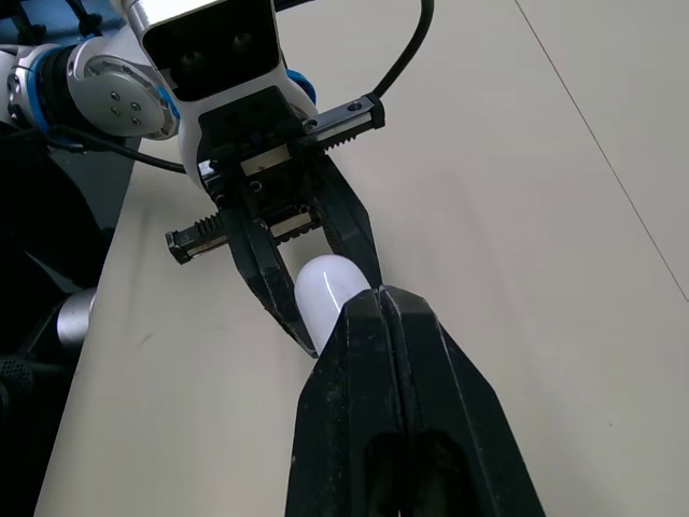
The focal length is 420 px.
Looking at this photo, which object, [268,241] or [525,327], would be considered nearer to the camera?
[268,241]

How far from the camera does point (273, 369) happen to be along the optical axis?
0.821 ft

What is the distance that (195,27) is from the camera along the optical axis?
0.411ft

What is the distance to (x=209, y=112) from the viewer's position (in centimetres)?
15.2

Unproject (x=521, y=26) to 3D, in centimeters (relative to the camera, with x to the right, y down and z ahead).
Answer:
(16.7, -22.4, 39.4)

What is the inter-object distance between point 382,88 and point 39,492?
0.310 meters

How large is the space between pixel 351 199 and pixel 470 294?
0.415 feet

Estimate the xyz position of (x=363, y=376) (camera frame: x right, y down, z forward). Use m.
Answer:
(0.003, 0.017, 0.064)

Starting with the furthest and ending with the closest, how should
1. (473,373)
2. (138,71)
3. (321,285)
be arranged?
(138,71)
(321,285)
(473,373)

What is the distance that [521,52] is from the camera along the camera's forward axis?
1.229 feet

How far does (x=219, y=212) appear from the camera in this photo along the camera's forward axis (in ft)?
0.552

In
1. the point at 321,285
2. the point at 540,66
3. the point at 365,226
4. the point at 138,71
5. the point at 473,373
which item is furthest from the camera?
the point at 540,66

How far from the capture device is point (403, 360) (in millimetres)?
67

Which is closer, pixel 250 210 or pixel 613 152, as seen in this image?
pixel 250 210

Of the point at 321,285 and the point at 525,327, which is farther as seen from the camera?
the point at 525,327

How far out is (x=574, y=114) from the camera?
0.329 metres

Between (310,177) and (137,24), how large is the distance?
0.077 meters

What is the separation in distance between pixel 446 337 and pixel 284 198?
0.394 feet

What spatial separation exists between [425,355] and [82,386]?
274 mm

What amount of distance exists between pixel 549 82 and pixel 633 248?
0.167 metres

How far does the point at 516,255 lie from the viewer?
267 mm

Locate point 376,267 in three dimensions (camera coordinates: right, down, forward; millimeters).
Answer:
(11, 2, 147)

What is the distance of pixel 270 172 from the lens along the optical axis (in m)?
0.169
